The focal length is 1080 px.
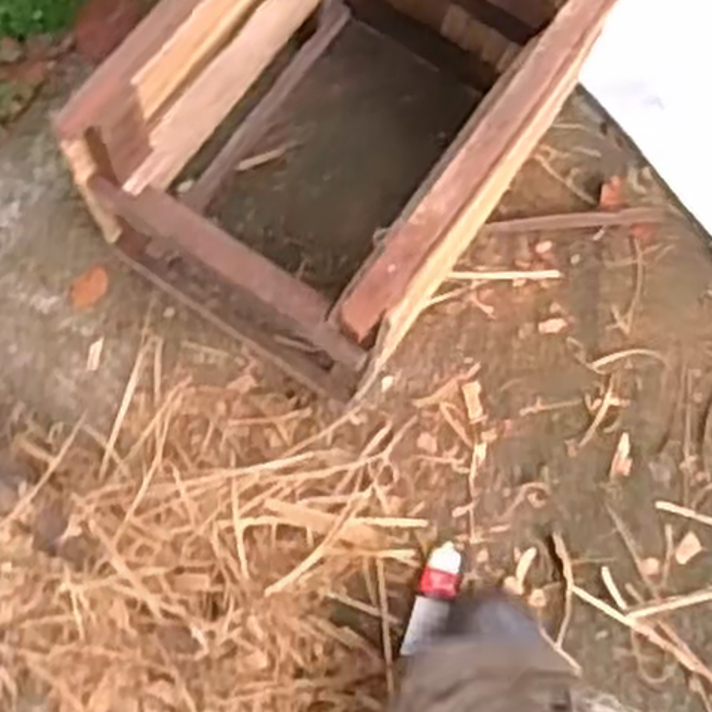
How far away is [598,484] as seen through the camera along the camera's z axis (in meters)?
1.412

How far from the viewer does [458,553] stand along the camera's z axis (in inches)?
54.51

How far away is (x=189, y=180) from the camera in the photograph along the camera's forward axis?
4.649 feet

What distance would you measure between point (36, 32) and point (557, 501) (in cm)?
96.4

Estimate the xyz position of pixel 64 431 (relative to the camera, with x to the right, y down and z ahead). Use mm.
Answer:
(-380, 95, 1413)

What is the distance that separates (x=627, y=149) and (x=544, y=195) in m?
0.141

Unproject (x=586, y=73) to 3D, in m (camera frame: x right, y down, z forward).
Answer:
(0.328, -0.405, 1.525)

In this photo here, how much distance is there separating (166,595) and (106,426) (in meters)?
0.226

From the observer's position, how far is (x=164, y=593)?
4.357 ft

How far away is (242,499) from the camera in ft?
4.469

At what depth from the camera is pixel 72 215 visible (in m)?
1.436

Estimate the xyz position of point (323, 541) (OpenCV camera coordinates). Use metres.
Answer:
(-0.041, 0.226, 1.366)

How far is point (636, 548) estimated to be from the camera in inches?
55.13

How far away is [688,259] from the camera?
1.491 metres

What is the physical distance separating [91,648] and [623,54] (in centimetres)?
107.6

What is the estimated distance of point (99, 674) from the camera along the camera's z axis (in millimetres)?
1364
